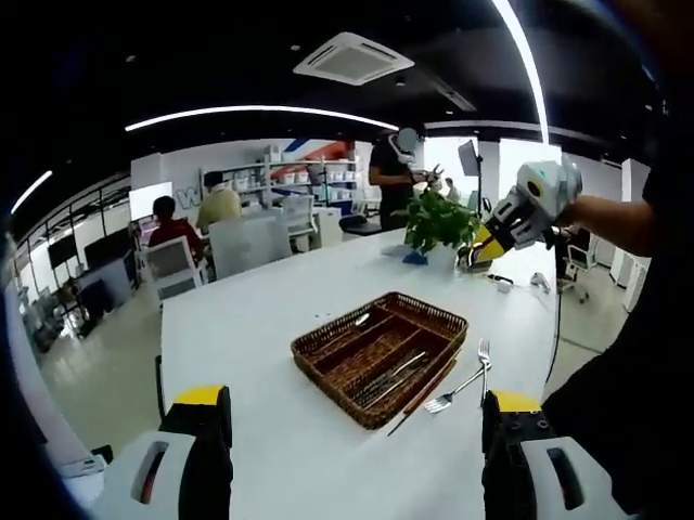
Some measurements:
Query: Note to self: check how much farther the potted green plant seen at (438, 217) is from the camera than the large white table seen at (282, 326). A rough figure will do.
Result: Around 0.23 meters deeper.
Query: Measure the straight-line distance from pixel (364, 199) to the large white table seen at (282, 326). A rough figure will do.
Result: Around 5.22 meters, point to point.
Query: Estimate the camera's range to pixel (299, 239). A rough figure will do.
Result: It's 3.66 meters away.
